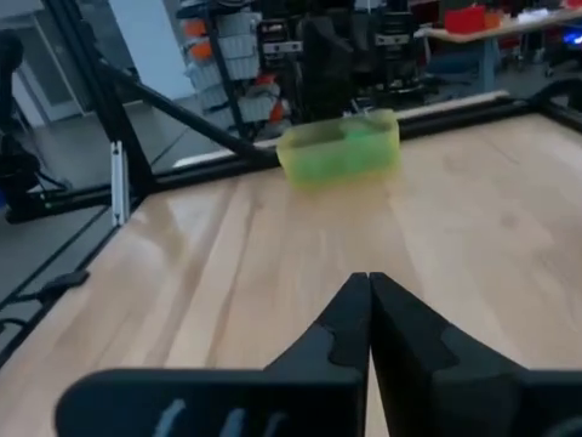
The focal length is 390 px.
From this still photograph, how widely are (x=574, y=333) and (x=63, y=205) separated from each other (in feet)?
2.783

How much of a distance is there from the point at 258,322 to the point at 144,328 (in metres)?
0.122

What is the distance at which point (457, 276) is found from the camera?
345mm

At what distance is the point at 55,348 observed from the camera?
1.344 feet

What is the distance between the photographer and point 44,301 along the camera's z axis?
51.1cm

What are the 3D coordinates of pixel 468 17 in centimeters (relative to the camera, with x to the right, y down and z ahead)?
(97.9, -110.5, 207.1)

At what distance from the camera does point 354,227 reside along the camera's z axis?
465 mm

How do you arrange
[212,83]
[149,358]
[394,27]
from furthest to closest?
[212,83] > [394,27] > [149,358]

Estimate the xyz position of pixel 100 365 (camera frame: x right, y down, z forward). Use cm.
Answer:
(-17.1, 13.3, 36.9)

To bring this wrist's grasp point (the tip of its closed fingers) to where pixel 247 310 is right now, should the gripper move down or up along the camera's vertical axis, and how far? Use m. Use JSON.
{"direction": "down", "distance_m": 0.069}

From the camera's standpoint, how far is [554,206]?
15.63 inches

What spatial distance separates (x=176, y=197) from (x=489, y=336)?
570 mm

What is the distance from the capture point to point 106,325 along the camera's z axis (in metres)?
0.422

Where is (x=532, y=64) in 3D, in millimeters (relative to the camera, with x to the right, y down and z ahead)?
(2255, -1431, 3447)

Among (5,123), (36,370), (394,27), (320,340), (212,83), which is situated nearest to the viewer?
(320,340)

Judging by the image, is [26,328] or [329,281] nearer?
[329,281]

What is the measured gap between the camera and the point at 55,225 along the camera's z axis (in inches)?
31.50

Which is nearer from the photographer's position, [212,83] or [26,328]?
[26,328]

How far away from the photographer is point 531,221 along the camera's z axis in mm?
385

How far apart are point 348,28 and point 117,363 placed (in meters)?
0.418

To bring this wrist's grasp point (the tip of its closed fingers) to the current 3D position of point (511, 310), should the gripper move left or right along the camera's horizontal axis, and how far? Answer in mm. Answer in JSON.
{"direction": "right", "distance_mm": 154}

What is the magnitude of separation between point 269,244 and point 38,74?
4.567 metres

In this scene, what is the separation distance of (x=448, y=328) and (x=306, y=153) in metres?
0.492

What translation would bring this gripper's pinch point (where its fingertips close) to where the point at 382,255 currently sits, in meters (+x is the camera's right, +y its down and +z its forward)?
(0.075, 0.019, 0.295)

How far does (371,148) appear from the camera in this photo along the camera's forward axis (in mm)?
537

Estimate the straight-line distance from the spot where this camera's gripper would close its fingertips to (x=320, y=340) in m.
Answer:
0.044

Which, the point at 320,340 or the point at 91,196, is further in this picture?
the point at 91,196
